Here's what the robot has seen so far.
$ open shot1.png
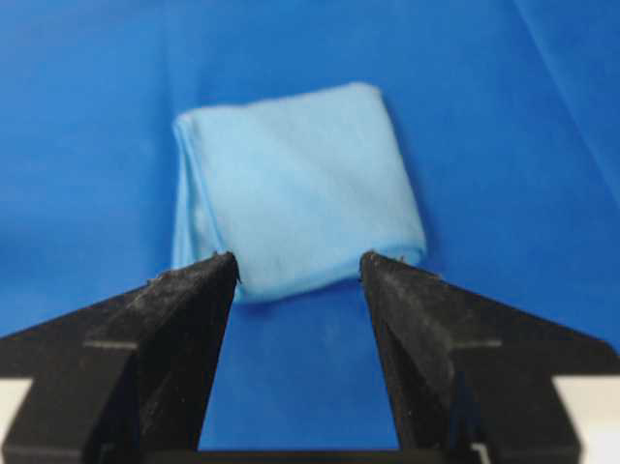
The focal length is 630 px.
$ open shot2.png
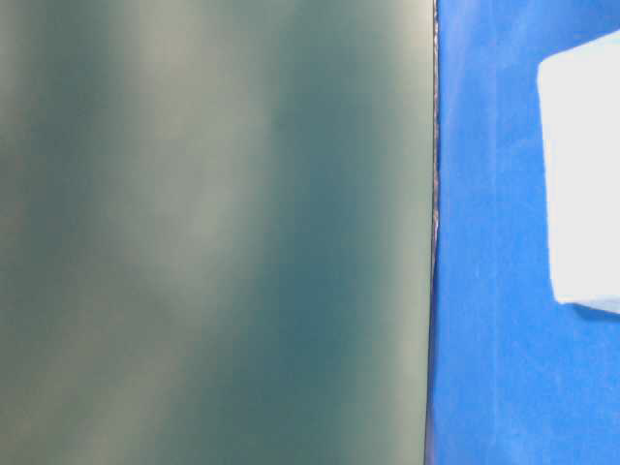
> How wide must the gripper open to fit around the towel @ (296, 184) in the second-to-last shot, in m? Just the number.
0.152
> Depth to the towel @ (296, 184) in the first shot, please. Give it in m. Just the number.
0.399
